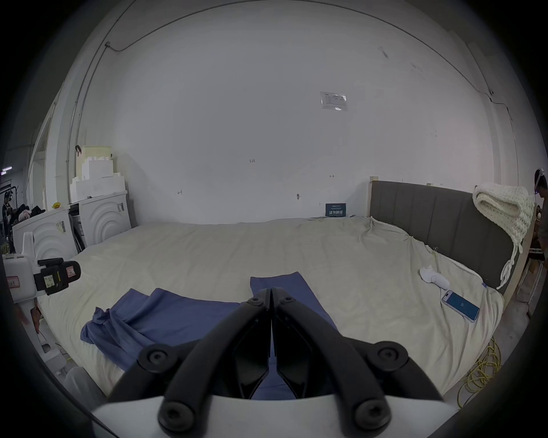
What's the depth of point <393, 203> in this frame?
82.0 cm

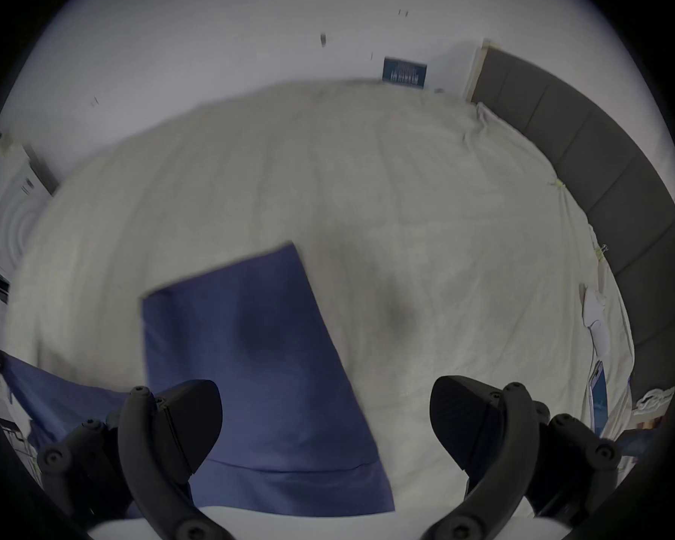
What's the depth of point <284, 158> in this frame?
28.3 cm

